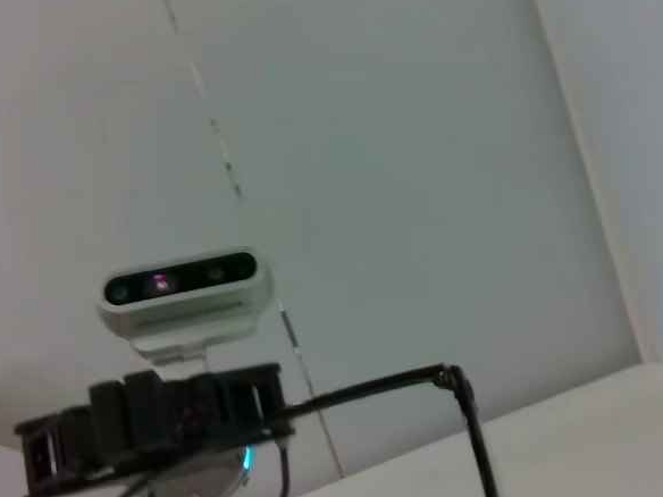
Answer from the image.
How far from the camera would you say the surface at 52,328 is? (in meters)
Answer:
Roughly 0.726 meters.
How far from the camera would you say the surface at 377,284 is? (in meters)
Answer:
Roughly 0.786 meters.
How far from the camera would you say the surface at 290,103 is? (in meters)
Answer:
Roughly 0.747 meters.
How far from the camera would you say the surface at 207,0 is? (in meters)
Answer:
Roughly 0.719 meters.
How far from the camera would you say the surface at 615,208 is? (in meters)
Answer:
Roughly 0.785 meters.
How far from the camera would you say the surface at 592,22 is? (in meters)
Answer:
Roughly 0.712 meters.
